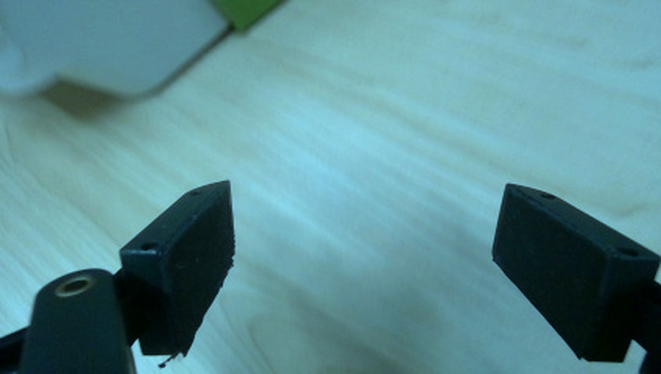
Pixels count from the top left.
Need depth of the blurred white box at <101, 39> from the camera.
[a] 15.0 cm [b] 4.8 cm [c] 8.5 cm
a
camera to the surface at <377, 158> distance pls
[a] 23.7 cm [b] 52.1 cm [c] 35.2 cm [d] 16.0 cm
d
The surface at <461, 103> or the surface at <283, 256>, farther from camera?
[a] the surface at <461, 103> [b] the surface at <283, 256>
a
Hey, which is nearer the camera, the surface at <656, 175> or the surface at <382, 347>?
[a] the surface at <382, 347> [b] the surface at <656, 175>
a
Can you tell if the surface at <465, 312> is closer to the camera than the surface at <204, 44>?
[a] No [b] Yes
b
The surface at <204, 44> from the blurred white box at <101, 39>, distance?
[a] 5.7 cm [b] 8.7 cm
a
